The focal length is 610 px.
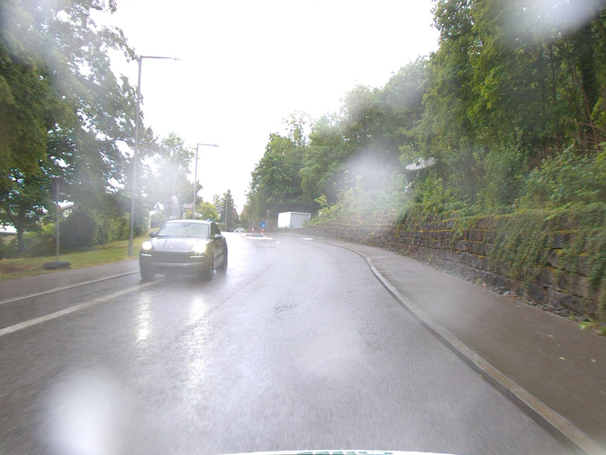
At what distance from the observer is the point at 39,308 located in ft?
36.8

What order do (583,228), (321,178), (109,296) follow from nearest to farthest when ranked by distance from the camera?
(583,228) < (109,296) < (321,178)

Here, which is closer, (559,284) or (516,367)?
(516,367)

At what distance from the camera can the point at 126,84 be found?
31960 mm

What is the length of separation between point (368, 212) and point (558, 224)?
133 feet

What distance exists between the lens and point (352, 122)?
256ft

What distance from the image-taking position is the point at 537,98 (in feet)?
97.5

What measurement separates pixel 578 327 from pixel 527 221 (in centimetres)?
474

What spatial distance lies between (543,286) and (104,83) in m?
26.1

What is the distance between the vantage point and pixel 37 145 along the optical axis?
52.7 ft

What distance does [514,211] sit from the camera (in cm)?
1609

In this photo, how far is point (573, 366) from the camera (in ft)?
22.2

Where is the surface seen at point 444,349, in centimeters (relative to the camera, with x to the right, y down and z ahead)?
(188, 154, 812)

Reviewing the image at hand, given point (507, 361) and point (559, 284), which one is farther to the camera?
point (559, 284)

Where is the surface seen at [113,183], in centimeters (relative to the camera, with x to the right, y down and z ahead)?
(-1082, -238, 3502)

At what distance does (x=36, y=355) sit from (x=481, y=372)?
16.8 feet

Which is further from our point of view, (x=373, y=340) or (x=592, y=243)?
(x=592, y=243)

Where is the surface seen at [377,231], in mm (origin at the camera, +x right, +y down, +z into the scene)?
(5690, 325, 46841)

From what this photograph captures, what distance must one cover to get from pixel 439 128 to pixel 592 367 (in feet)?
90.2

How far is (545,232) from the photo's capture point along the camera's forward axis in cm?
1269

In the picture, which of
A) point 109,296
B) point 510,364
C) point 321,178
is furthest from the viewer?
point 321,178

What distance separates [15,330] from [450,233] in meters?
16.6

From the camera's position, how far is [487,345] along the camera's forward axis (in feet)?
25.9
